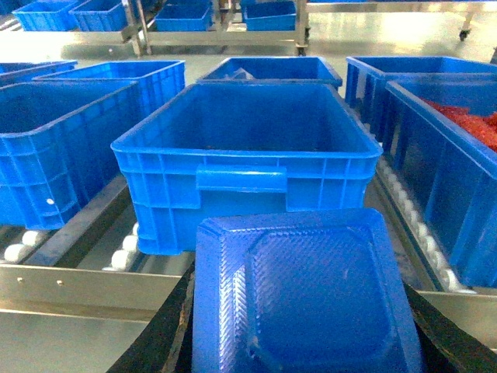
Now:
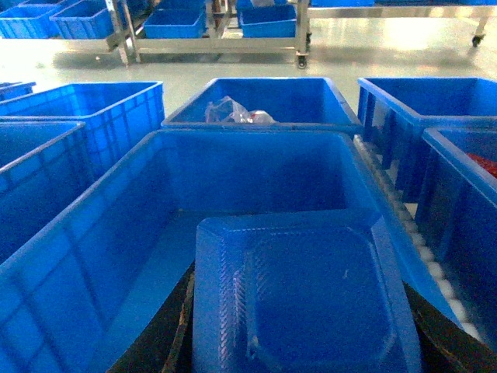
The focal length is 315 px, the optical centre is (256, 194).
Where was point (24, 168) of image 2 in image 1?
[107, 103]
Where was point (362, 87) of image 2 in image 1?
[349, 63]
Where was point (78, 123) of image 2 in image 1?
[133, 81]
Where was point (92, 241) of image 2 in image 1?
[167, 136]
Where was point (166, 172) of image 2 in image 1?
[200, 114]
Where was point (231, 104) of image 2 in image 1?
[244, 74]
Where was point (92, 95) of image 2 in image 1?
[125, 71]
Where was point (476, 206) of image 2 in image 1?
[412, 121]
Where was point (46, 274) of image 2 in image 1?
[150, 141]
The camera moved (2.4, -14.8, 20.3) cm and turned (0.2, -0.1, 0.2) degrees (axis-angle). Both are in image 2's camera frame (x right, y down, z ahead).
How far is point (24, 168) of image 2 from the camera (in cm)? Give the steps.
Same point in image 1: (107, 103)
Lens distortion: small
Without the rotation = (107, 103) rotated by (-0.2, 0.1, -0.2) degrees = (108, 105)
Parallax in x = 108 − 24 = 84 px
Pixels from centre = 108 − 256 = -148 px
Depth = (focal length × move right − pixels from centre × move ahead) ÷ parallax = (315 × 2.4 − (-148) × 20.3) ÷ 84 = (756 − (-3004.4)) ÷ 84 = 3760.4 ÷ 84 = 44.8 cm
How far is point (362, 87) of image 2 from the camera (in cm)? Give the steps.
Same point in image 1: (349, 63)
Lens distortion: small
Without the rotation = (349, 63) rotated by (-0.2, 0.1, -0.2) degrees = (349, 64)
Parallax in y = 64 − 87 = -23 px
Pixels from centre = 64 − 194 = -130 px
Depth = (focal length × move down − pixels from centre × move ahead) ÷ parallax = (315 × (-14.8) − (-130) × 20.3) ÷ (-23) = (-4662 − (-2639)) ÷ (-23) = -2023 ÷ (-23) = 88.0 cm
